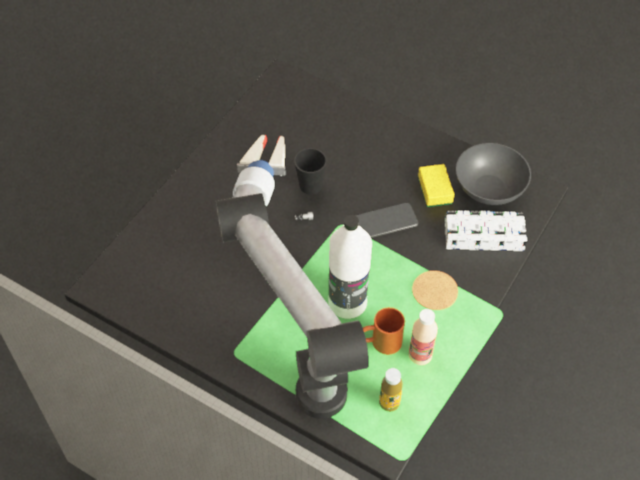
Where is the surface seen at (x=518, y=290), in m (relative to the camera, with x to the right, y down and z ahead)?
(0.609, 0.155, 2.989)

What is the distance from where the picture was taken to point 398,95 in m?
3.46

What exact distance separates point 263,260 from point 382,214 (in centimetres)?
61.9

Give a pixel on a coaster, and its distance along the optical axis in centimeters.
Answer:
[435, 290], 224.1 centimeters

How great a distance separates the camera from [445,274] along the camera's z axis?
89.25 inches

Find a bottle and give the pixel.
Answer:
(423,338)

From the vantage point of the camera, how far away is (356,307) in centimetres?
217.1

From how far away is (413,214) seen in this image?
236.2 cm

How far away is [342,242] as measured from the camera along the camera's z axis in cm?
200.0

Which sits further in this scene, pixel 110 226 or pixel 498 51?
pixel 498 51

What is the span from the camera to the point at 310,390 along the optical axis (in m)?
1.97

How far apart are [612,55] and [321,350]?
93.62 inches

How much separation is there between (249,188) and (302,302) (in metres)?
0.32

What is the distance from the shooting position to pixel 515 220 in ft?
7.59

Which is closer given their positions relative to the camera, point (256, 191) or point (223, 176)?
point (256, 191)

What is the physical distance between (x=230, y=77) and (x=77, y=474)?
1.53 metres

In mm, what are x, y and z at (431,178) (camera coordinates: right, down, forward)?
(274, -151, 2392)

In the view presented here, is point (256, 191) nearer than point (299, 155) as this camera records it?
Yes

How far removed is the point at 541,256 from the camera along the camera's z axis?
10.049ft
